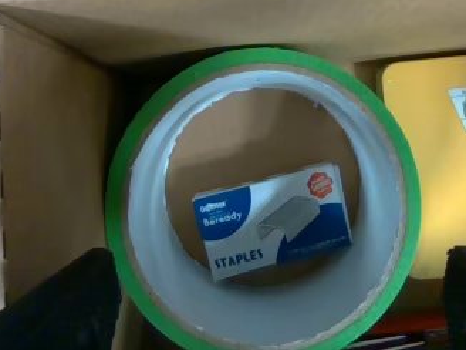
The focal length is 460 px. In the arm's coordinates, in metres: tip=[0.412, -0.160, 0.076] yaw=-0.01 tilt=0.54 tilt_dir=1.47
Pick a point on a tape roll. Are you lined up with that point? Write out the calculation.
Tape roll: pixel (287, 322)
Where the gripper would land: (271, 219)
Offset right in the picture ≈ 0.004 m
Offset up in the picture ≈ -0.027 m
Picture right, in the arm's axes = (cos(yaw), sin(yaw)) = (cos(-0.01), sin(-0.01)) = (1.000, -0.010)
Picture up, in the arm's axes = (-sin(yaw), cos(yaw)) = (0.010, 1.000)
Move = offset right · picture right + offset up · picture up = 0.004 · (1.000, -0.010) + (-0.027) · (0.010, 1.000) = (0.004, -0.027) m
New position = tip + move = (0.412, -0.160) + (0.004, -0.027) = (0.416, -0.187) m
Length of the move = √(0.004² + (-0.027)²) = 0.027 m
Lined up (within 0.02 m)? 0.027 ≥ 0.02, so no
